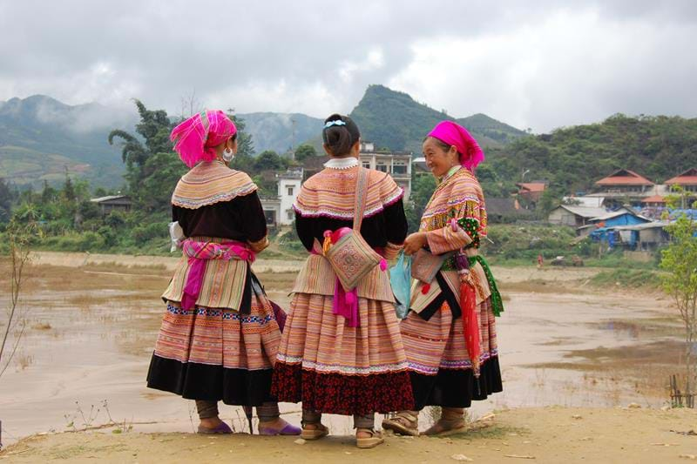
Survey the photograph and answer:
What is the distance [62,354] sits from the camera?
44.6 feet

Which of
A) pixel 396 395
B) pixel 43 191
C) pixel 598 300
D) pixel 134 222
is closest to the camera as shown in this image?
pixel 396 395

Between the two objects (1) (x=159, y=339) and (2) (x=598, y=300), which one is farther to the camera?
(2) (x=598, y=300)

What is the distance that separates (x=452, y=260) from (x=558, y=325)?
58.1ft

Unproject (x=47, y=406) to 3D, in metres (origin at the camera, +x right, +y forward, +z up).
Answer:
(-3.53, 9.17, -2.05)

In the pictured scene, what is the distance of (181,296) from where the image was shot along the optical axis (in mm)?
5082

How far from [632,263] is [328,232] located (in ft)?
118

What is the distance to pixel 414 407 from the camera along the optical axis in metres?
5.08

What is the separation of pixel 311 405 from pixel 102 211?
5183 centimetres

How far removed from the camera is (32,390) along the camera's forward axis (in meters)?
10.3

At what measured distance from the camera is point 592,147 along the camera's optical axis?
69.8 metres

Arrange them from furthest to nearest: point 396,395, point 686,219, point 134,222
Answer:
point 134,222 → point 686,219 → point 396,395

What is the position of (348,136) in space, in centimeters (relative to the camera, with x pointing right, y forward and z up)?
(0, 493, 60)

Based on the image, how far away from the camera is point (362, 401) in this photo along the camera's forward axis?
471cm

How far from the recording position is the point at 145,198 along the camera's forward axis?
5203cm

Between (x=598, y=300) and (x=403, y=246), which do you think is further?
(x=598, y=300)

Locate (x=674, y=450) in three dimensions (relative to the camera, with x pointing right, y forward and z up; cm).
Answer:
(213, 510, -142)

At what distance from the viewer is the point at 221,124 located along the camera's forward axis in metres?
5.30

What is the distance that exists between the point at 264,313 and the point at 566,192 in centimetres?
5736

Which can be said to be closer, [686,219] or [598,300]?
[686,219]

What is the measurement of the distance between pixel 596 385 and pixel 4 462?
1009cm

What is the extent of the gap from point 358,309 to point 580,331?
17633mm

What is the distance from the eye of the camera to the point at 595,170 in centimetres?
6400
